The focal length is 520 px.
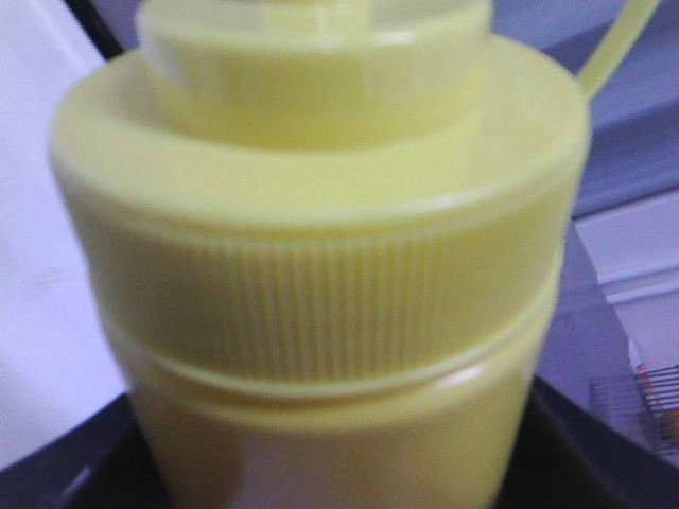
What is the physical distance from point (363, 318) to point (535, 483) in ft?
0.125

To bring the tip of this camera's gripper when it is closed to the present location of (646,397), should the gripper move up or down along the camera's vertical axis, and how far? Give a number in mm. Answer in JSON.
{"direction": "down", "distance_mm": 249}

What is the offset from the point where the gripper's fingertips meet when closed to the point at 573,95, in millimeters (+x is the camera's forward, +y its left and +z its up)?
(32, -64, 73)

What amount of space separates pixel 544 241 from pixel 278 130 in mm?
142

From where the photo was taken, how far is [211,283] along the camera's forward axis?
2.01 inches

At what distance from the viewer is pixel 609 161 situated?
88.1cm

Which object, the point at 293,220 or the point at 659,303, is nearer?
the point at 293,220

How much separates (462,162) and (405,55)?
1.7cm

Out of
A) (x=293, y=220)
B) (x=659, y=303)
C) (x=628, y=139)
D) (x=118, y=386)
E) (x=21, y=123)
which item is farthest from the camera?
(x=659, y=303)

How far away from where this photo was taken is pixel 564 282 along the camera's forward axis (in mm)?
733

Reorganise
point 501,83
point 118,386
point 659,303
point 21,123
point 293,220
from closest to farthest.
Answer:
1. point 293,220
2. point 501,83
3. point 118,386
4. point 21,123
5. point 659,303

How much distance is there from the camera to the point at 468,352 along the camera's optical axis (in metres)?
0.065

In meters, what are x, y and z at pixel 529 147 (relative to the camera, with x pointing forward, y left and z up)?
(0.111, -0.041, 0.020)

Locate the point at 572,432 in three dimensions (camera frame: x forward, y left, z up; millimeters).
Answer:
(65, -29, -23)

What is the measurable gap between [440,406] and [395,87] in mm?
39

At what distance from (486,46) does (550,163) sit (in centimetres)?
3.5

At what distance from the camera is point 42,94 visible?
286 millimetres

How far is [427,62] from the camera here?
0.073 m

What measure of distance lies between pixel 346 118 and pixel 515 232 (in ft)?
0.172

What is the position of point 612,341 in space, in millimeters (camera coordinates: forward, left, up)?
(891, -467, -169)

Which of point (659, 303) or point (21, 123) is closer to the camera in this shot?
point (21, 123)

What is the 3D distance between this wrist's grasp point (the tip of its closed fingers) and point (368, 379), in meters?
0.062

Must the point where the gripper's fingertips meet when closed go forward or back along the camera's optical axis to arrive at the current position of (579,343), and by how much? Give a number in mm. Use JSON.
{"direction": "forward", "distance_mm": 580}

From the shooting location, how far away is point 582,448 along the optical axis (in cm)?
6.3

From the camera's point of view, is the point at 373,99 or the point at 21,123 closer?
the point at 373,99

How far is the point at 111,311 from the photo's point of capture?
6.2 centimetres

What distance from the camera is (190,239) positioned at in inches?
1.95
